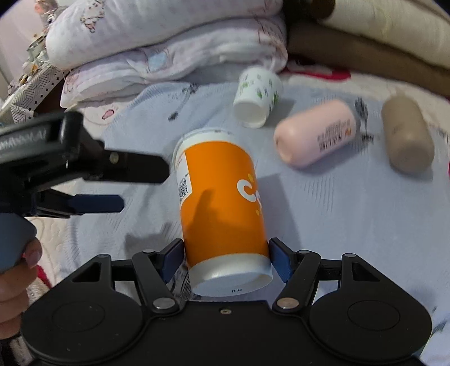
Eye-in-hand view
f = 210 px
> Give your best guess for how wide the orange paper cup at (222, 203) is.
5.5 centimeters
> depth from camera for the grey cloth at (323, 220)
20.8 centimeters
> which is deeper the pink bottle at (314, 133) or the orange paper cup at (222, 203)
the pink bottle
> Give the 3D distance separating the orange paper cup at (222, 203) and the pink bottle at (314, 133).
14.6 centimeters
